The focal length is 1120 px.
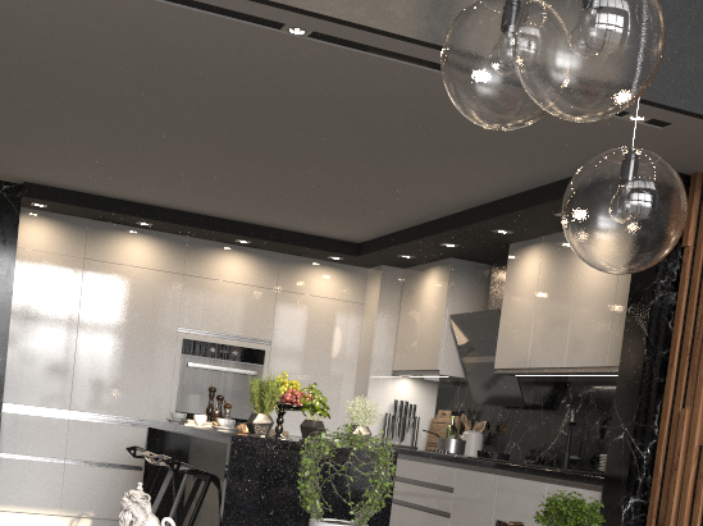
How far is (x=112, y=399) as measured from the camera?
841cm

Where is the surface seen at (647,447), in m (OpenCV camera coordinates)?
(1.45, 0.88, 5.40)

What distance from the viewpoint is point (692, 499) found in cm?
508

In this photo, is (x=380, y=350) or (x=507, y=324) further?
(x=380, y=350)

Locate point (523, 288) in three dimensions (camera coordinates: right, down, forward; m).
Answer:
(1.07, 0.16, 7.13)

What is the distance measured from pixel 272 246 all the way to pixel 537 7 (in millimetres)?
6942

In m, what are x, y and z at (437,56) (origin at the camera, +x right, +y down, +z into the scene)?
(0.32, -0.74, 4.43)

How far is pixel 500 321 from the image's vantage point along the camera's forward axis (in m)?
7.44

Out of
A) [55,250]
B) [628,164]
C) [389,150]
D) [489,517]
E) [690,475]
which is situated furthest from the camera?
[55,250]

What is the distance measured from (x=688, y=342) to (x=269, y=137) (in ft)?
7.56

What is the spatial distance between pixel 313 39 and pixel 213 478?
7.95ft

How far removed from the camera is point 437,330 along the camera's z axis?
8228 mm

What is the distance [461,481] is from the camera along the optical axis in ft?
23.1

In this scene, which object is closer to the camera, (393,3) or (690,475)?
(393,3)

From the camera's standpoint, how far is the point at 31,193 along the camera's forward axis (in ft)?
26.0

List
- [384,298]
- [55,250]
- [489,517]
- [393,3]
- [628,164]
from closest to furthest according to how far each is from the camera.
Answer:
[628,164]
[393,3]
[489,517]
[55,250]
[384,298]

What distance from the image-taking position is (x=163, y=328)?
8603 mm

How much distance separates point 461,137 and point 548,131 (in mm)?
454

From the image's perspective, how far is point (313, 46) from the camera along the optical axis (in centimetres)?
449

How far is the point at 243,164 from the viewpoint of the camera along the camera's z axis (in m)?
6.58

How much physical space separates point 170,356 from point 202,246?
87 centimetres

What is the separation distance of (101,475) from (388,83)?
15.2 feet

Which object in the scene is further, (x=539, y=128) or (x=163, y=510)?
(x=163, y=510)
